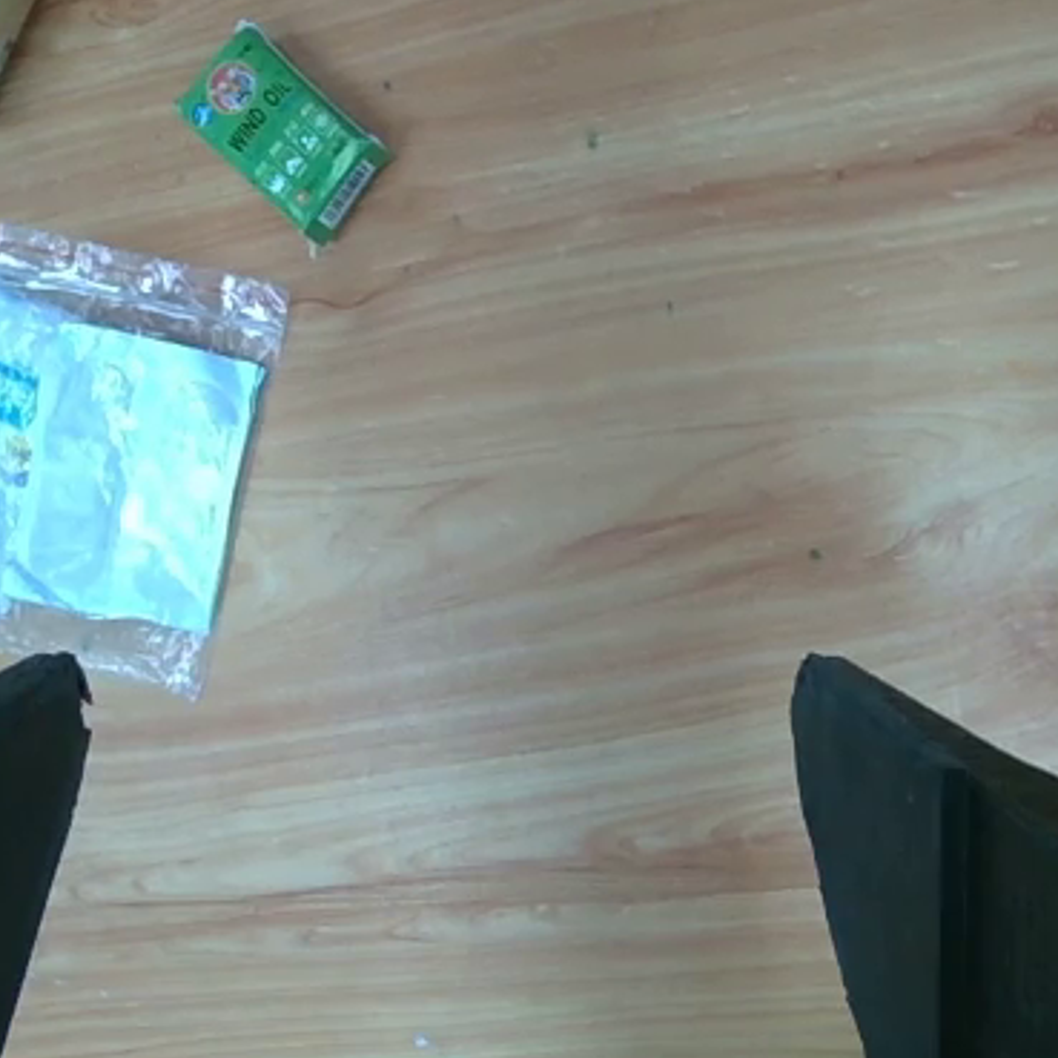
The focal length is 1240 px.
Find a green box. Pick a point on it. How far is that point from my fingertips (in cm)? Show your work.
Where the fingertips would meet: at (432, 683), depth ≈ 14.9 cm
Green box: at (262, 113), depth ≈ 36.4 cm
Forward = object depth − fingertip depth = 36.4 − 14.9 = 21.5 cm
Right of the fingertips ≈ -5.9 cm
Down from the fingertips ≈ -14.0 cm
Distance = √(forward² + right² + down²) = √(21.5² + (-5.9)² + (-14.0)²) = 26.3 cm
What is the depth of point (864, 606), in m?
0.344
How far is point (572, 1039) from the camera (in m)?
0.369
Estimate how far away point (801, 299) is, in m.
0.345
